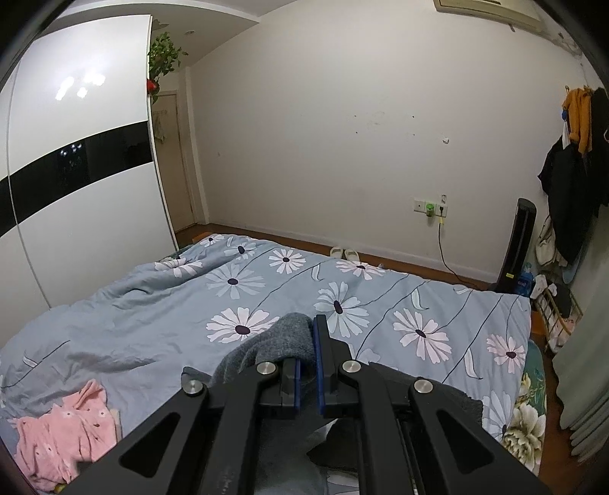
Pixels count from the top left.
Between the floral bedcover at (160, 316) and the point at (326, 440), the nearer to the camera turns out to be the point at (326, 440).
Seen from the camera, the point at (387, 150) lies at a depth of 147 cm.
The straight-line distance between the floral bedcover at (160, 316) and the point at (326, 440) is 68 cm.
In this image, the depth of the point at (283, 254) is roughly 99 cm.
In camera coordinates, the point at (271, 137) has a depth of 195 cm.
The point at (319, 198) lies at a distance from the point at (387, 150) of about 75 cm.
